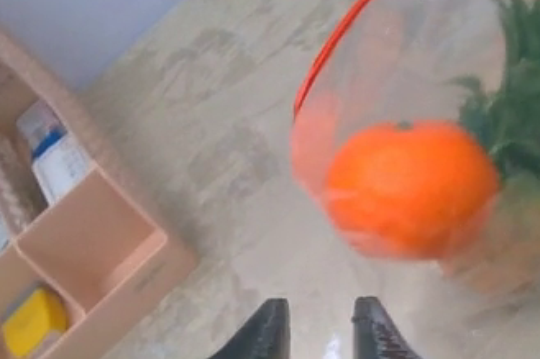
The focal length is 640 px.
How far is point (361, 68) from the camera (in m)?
0.239
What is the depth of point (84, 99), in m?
0.681
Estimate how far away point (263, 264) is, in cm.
48.1
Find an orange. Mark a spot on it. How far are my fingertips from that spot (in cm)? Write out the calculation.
Where the fingertips would meet: at (321, 311), depth: about 14.8 cm
Orange: at (411, 186), depth: about 24.8 cm
Forward = object depth - fingertip depth = 24.8 - 14.8 = 10.0 cm
Right of the fingertips: about 2.9 cm
Down from the fingertips: about -3.2 cm
Distance = sqrt(forward^2 + right^2 + down^2) = sqrt(10.0^2 + 2.9^2 + (-3.2)^2) = 10.9 cm
